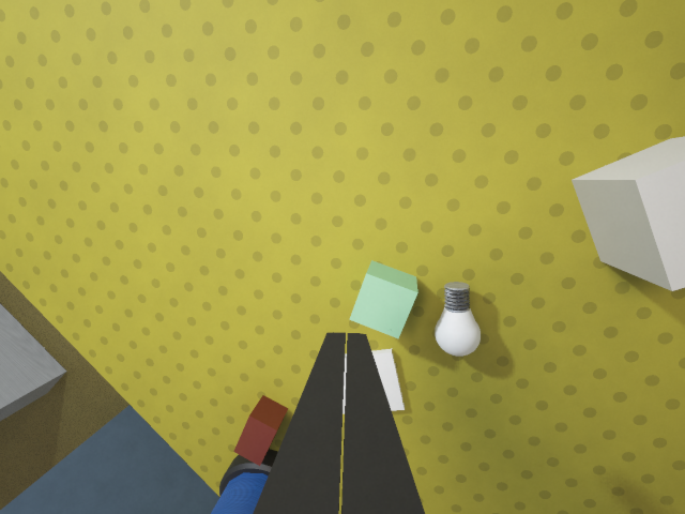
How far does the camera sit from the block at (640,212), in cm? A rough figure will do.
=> 16 cm
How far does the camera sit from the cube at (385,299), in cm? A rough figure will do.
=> 21 cm
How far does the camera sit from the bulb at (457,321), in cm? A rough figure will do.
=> 22 cm
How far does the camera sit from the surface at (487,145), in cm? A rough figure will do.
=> 21 cm
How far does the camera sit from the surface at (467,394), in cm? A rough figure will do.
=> 26 cm
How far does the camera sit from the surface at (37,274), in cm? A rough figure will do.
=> 31 cm
